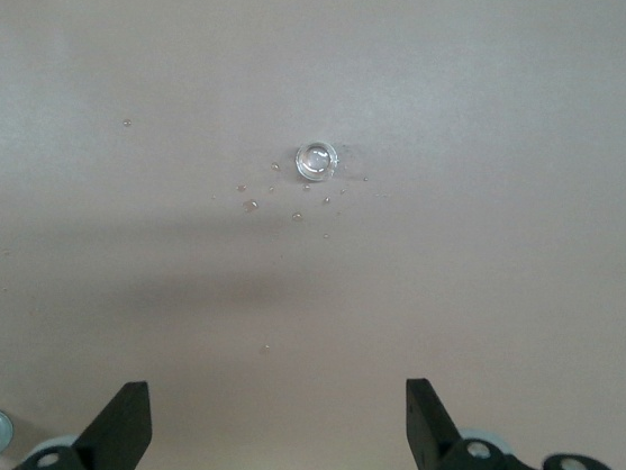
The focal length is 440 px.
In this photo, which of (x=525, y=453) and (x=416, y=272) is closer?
(x=416, y=272)

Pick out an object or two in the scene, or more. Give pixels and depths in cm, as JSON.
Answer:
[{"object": "cup", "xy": [315, 161], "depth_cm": 60.1}]

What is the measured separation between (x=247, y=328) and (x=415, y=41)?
0.466m

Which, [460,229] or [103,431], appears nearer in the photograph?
[103,431]

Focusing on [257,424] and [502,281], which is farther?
[257,424]

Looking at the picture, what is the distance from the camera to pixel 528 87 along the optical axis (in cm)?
58.6

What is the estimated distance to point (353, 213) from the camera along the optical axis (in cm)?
61.5

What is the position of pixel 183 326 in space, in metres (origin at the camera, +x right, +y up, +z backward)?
(-0.193, -0.136, -0.647)

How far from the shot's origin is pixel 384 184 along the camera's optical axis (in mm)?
608

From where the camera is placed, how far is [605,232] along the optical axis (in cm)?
62.2

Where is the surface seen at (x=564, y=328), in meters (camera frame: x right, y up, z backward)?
(0.374, -0.140, -0.649)

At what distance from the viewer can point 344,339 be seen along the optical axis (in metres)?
0.651

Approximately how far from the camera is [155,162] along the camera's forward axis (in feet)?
1.974

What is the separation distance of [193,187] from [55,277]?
0.250 meters

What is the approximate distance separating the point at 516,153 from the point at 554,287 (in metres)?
0.205

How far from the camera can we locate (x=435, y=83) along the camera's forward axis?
58.4 cm

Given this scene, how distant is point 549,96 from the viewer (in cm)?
58.8

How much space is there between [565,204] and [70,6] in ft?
2.395
